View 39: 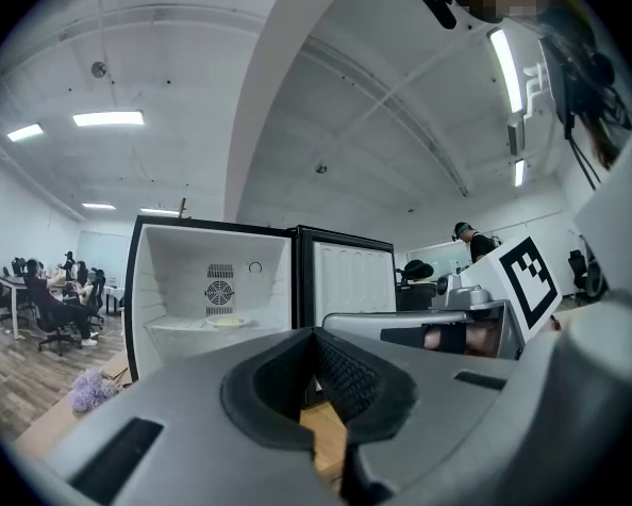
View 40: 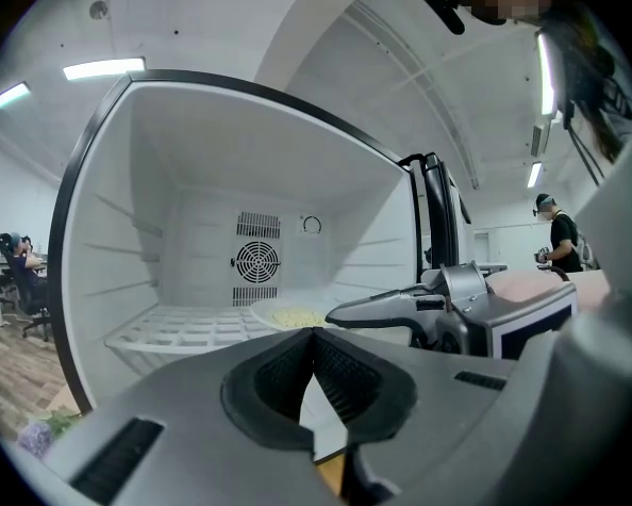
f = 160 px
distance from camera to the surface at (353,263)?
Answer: 31 centimetres.
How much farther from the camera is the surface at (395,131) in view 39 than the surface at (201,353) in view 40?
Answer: 209 centimetres.
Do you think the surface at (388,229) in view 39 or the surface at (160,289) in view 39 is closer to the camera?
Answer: The surface at (160,289) in view 39.
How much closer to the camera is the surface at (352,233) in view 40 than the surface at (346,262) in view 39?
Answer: 13 centimetres.
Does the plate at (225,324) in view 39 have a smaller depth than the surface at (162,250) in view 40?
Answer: No.
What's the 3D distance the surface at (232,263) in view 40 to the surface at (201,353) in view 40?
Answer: 19 centimetres.
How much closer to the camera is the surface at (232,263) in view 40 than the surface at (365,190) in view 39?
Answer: 348 centimetres.
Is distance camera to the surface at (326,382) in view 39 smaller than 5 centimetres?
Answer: No.
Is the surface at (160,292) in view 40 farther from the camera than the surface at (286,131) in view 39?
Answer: No.
